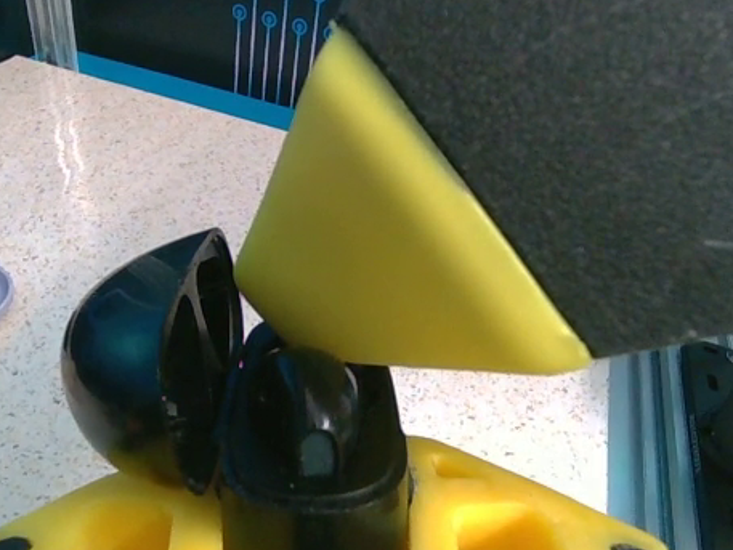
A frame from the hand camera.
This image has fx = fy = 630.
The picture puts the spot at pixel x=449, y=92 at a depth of 5.0 centimeters.
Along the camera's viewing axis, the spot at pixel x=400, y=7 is 4.9 centimeters out.
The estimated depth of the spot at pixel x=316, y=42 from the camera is 66.6 centimeters.
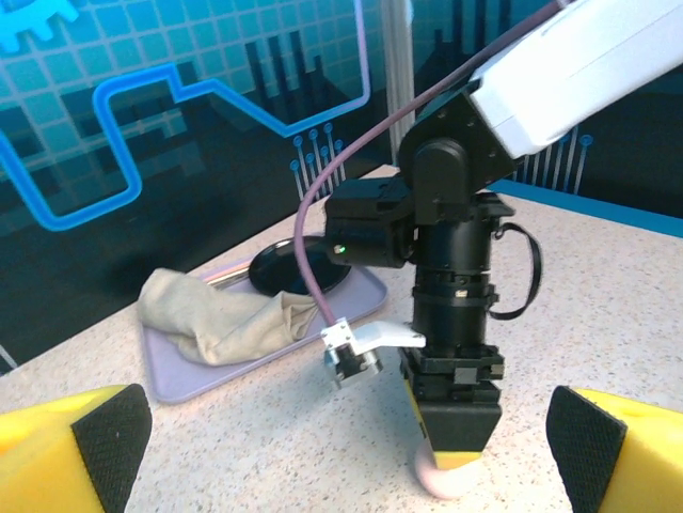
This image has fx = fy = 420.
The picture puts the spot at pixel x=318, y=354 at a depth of 48.3 centimeters.
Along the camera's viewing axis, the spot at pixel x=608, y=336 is 44.3 centimeters out.
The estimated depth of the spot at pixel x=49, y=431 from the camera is 7.0 centimeters.
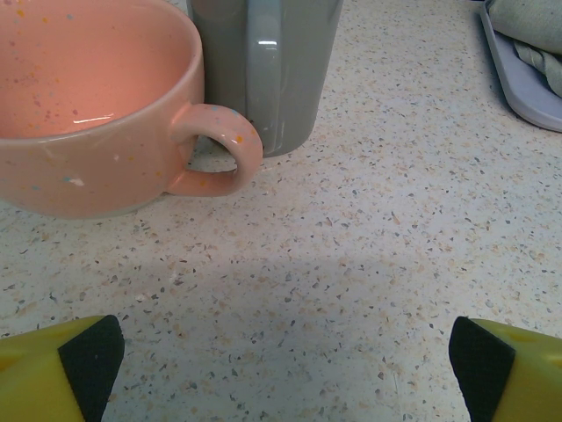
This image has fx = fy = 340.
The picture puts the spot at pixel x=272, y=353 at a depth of 15.0 centimeters.
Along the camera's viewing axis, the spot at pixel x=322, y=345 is 15.4 centimeters out.
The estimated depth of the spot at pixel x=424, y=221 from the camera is 20.0 centimeters.
